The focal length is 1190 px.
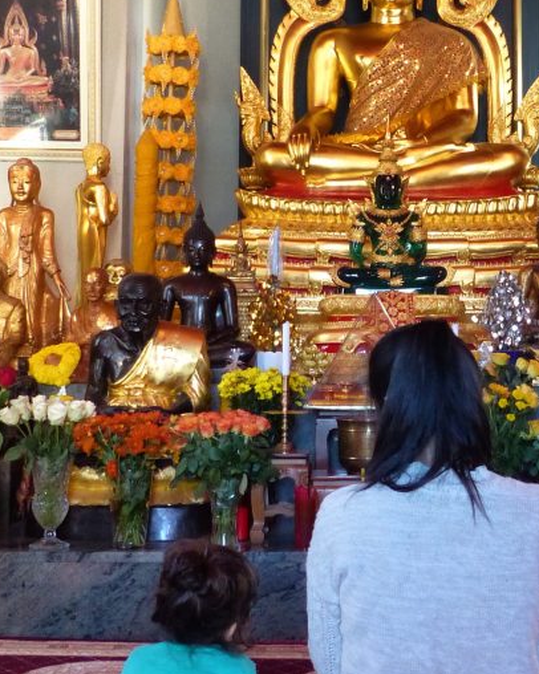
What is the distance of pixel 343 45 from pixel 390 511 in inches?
258

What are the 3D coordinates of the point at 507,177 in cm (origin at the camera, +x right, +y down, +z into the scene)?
(138, -93, 681)

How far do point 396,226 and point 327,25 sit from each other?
309 cm

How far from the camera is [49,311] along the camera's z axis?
662 cm

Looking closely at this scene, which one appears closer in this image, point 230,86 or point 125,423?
point 125,423

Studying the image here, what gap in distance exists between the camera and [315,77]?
25.6ft

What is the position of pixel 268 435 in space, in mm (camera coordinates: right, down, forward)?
(0, 338, 4090)

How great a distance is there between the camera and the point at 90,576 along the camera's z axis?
146 inches

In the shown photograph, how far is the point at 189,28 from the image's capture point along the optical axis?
26.8ft

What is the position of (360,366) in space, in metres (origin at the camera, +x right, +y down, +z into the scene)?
(0.35, 0.11, 4.52)

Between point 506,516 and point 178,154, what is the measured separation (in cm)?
552

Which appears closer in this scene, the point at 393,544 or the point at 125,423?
the point at 393,544

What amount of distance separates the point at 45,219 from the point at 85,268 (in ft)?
1.20

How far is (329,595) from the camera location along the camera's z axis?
5.54 ft

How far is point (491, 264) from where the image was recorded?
21.7 feet

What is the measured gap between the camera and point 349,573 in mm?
1647

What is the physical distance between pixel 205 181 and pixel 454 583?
6.66 metres

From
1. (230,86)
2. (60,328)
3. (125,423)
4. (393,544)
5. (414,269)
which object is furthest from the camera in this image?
(230,86)

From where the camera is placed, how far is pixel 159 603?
1.91m

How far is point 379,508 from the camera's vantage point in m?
1.63

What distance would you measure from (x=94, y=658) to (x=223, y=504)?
2.03 feet

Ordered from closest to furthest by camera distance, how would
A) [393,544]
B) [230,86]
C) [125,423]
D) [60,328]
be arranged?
1. [393,544]
2. [125,423]
3. [60,328]
4. [230,86]
